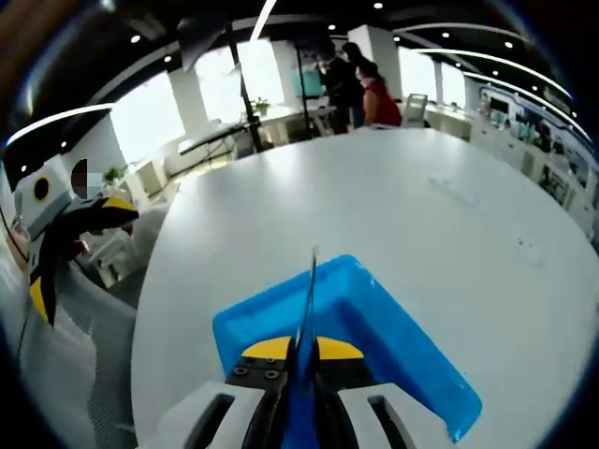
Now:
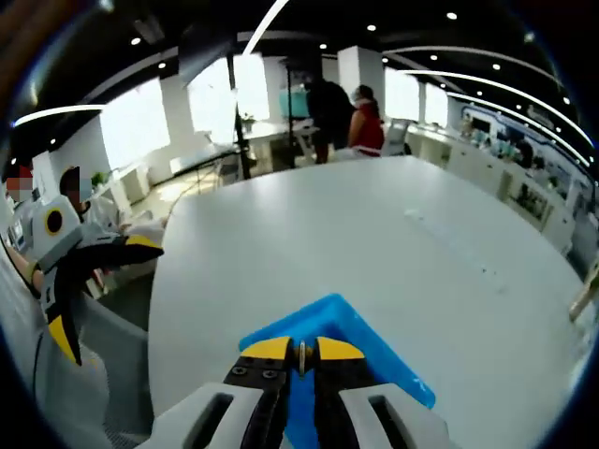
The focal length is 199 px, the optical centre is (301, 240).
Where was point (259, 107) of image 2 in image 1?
[273, 90]
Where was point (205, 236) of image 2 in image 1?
[211, 208]
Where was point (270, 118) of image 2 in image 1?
[285, 101]
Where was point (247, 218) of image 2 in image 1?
[256, 188]
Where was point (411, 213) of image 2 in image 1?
[435, 179]
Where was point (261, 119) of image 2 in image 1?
[276, 103]
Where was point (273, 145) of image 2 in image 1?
[289, 127]
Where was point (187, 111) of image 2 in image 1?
[200, 101]
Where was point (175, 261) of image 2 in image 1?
[179, 235]
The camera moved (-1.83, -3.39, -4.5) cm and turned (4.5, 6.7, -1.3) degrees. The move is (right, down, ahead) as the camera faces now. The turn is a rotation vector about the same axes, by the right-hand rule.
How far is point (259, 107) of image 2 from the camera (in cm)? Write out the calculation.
Match in image 1: (273, 90)
Lens distortion: too large to triangulate
Estimated depth ~ 319.3 cm
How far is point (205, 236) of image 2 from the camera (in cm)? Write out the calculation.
Match in image 1: (211, 208)
Lens distortion: too large to triangulate
Estimated depth ~ 41.7 cm
